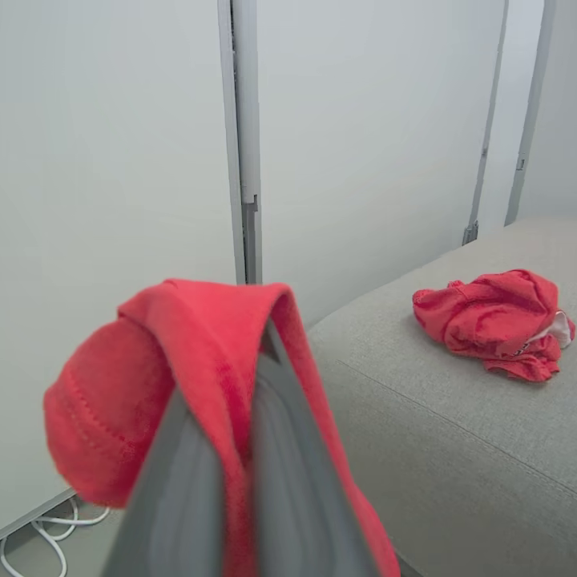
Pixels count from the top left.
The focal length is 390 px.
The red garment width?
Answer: roughly 158mm
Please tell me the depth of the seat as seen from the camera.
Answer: roughly 377mm
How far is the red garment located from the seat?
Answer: roughly 135mm
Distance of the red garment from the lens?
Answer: roughly 452mm
